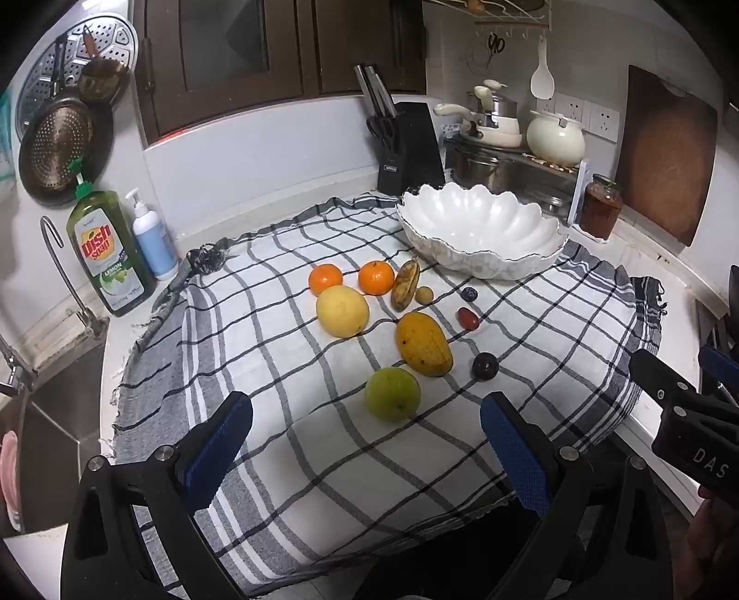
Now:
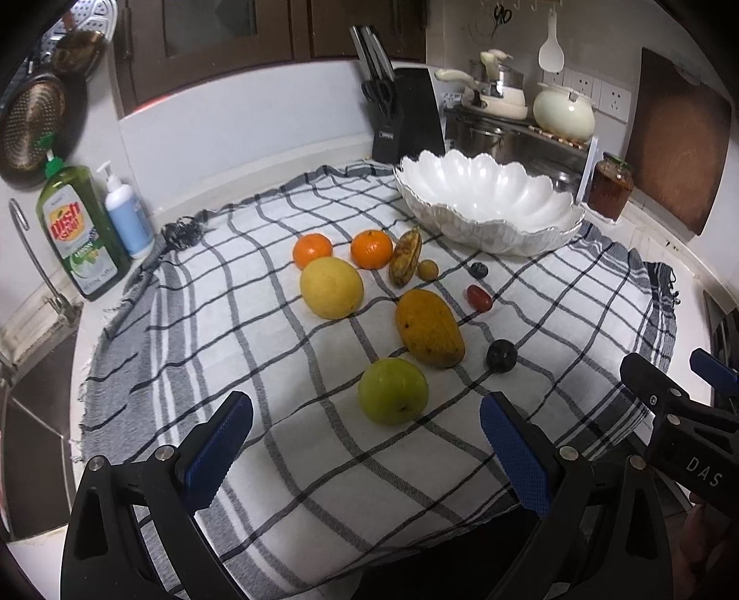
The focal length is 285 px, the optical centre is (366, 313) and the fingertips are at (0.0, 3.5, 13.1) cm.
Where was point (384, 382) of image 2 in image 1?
[384, 385]
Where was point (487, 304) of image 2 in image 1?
[475, 324]
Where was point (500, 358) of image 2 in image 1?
[482, 368]
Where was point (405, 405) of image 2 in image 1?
[401, 404]
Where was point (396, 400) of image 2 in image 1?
[393, 399]
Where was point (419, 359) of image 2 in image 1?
[414, 369]
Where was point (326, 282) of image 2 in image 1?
[338, 307]
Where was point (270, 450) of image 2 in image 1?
[291, 442]
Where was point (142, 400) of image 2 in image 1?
[175, 404]
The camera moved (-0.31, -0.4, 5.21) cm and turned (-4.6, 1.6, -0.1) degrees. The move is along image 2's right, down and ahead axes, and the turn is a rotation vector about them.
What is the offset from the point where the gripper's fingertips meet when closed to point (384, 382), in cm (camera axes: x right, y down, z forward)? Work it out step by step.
Same point in image 1: (384, 385)
Lens distortion: small
Without the rotation = (384, 385) rotated by (4.6, -1.6, 0.1) degrees = (376, 361)
Disparity in y = 361 - 382 = -21 px
Pixels from centre = 361 - 313 = 48 px
Depth = (focal length * move down - pixels from centre * move ahead) / disparity = (285 * (-0.4) - 48 * 5.21) / (-21) = (-114 - 250.08) / (-21) = -364.08 / (-21) = 17.3 cm
Right of the camera = (x - centre x) * depth / focal length = (384 - 366) * 17.3 / 285 = 1.1 cm
Down from the camera = (y - centre y) * depth / focal length = (382 - 313) * 17.3 / 285 = 4.2 cm
From the fingertips = (right, down, depth) - fingertips = (1.1, 4.2, 17.3) - (0.0, 3.5, 13.1) = (1.1, 0.7, 4.2) cm
Between the fingers? no
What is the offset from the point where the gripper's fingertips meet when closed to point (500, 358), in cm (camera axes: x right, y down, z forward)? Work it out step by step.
Same point in image 1: (482, 368)
Lens distortion: small
Without the rotation = (482, 368) rotated by (4.6, -1.6, 0.1) degrees = (471, 344)
Disparity in x = 471 - 500 = -29 px
Pixels from centre = 471 - 366 = 105 px
Depth = (focal length * move right - pixels from centre * move ahead) / disparity = (285 * (-0.31) - 105 * 5.21) / (-29) = (-88.35 - 547.05) / (-29) = -635.4 / (-29) = 21.9 cm
Right of the camera: about 11.3 cm
Down from the camera: about 3.8 cm
From the fingertips = (right, down, depth) - fingertips = (11.3, 3.8, 21.9) - (0.0, 3.5, 13.1) = (11.3, 0.3, 8.8) cm
Between the fingers? no
